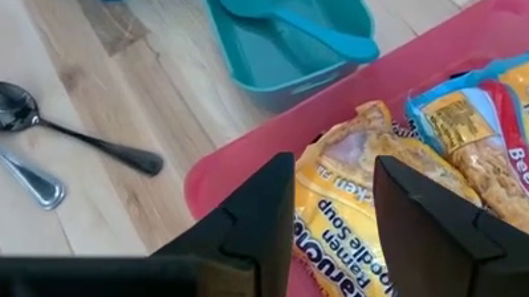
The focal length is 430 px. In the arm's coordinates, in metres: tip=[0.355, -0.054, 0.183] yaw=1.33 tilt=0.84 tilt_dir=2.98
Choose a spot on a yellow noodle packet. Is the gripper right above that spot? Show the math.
Yellow noodle packet: pixel (336, 244)
Spot straight below the gripper: (338, 254)
Offset right in the image ≈ -0.001 m
Offset up in the image ≈ 0.006 m
Image right, in the arm's axes = (cos(yaw), sin(yaw)) = (cos(1.33), sin(1.33)) = (0.238, 0.971)
Image up, in the arm's axes = (-sin(yaw), cos(yaw)) = (-0.971, 0.238)
Move = offset right × image right + offset up × image up = -0.001 × (0.238, 0.971) + 0.006 × (-0.971, 0.238) = (-0.006, 0.000) m
Target = tip + move = (0.355, -0.054) + (-0.006, 0.000) = (0.349, -0.054) m
Distance to move = √((-0.006)² + 0.000²) = 0.006 m
Lined up (within 0.02 m)? 0.006 < 0.02, so yes
